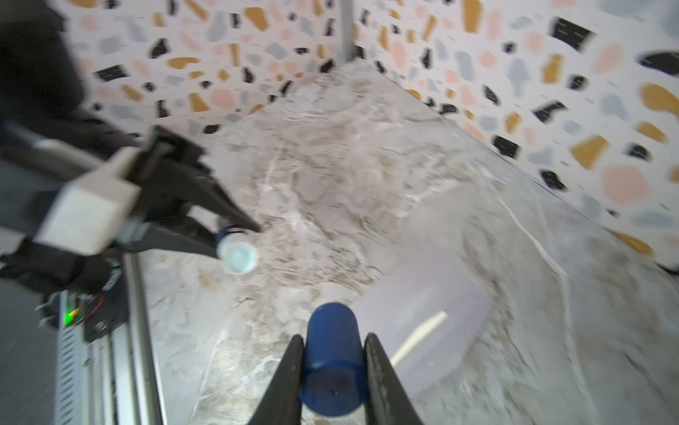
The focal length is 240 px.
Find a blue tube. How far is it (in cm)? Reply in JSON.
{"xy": [336, 391], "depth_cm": 8.0}
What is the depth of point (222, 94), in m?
0.654
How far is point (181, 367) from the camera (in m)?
0.364
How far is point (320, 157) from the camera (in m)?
0.544
